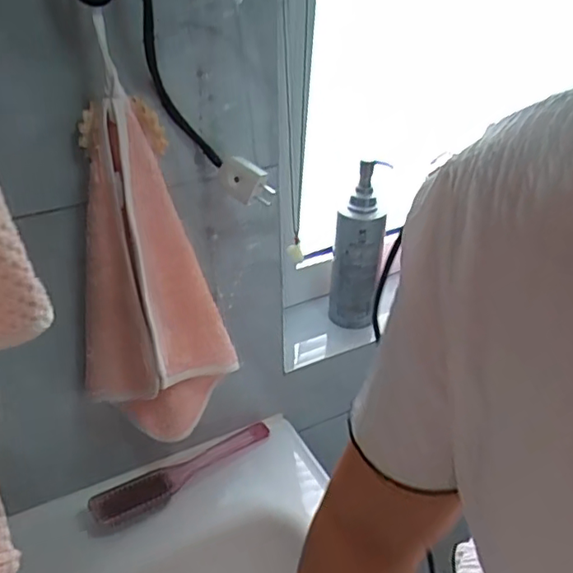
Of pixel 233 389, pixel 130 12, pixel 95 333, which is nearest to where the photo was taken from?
pixel 130 12

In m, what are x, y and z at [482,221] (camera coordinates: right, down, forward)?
(0.093, -0.031, 0.275)

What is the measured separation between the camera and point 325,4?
0.76m

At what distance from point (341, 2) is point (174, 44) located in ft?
1.21

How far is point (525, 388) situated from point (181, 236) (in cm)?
35.9

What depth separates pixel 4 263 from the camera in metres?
0.24

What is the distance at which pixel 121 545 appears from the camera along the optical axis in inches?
25.63

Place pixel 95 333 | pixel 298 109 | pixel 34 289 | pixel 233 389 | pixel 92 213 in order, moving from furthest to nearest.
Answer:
pixel 233 389 → pixel 298 109 → pixel 95 333 → pixel 92 213 → pixel 34 289

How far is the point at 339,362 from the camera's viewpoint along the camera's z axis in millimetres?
808

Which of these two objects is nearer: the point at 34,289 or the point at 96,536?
the point at 34,289

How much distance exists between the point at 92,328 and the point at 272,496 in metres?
0.33

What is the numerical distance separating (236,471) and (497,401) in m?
0.51

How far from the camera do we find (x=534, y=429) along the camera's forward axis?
0.895ft

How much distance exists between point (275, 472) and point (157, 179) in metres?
0.42

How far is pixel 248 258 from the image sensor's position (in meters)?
0.63

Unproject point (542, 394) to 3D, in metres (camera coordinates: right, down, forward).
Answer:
(0.117, 0.050, 0.265)

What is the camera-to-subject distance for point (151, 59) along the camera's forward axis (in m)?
0.49

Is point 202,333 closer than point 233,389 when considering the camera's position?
Yes

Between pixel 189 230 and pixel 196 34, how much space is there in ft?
0.61

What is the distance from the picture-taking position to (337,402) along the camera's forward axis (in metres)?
0.84

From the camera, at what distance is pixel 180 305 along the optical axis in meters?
0.56

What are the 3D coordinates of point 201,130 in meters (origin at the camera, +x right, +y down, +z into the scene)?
(-0.082, -0.150, 0.557)
